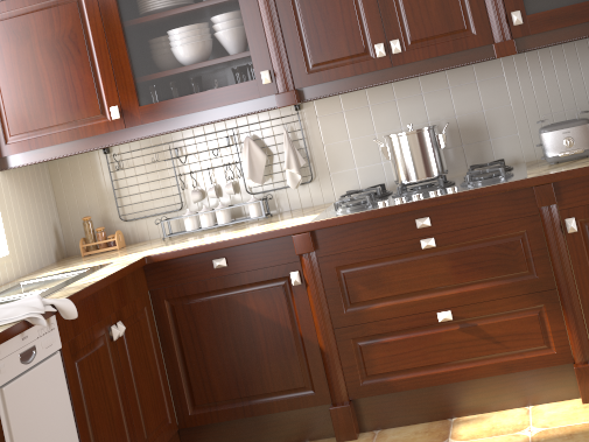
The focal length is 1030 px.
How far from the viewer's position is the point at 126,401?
146 inches

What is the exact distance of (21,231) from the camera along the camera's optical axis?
14.4 feet

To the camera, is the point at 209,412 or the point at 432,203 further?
the point at 209,412

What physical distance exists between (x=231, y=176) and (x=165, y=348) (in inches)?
32.3

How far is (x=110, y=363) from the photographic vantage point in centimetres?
366

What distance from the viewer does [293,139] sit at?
14.7 feet

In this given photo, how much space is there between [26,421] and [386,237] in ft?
4.82

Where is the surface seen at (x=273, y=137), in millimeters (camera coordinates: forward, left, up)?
(4488, 92, 364)

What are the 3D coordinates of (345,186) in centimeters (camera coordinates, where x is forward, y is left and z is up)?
(446, -22, 15)

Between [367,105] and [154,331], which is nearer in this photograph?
[154,331]

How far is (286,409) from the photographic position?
4.04 meters

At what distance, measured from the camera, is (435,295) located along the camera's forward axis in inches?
152

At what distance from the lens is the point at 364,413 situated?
400 centimetres

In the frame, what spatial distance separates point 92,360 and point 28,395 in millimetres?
467

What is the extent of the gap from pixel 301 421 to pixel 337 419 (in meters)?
0.17

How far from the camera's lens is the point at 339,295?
3.93 metres

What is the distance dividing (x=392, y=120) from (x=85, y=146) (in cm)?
129

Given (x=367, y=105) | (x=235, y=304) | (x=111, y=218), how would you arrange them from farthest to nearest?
1. (x=111, y=218)
2. (x=367, y=105)
3. (x=235, y=304)

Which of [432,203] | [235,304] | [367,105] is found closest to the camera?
[432,203]

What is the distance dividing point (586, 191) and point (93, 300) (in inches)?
69.4

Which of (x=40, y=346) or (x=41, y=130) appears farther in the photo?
(x=41, y=130)

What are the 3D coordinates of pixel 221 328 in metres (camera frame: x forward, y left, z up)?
(4.05, 0.28, -0.40)

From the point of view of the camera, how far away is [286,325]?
3993 millimetres
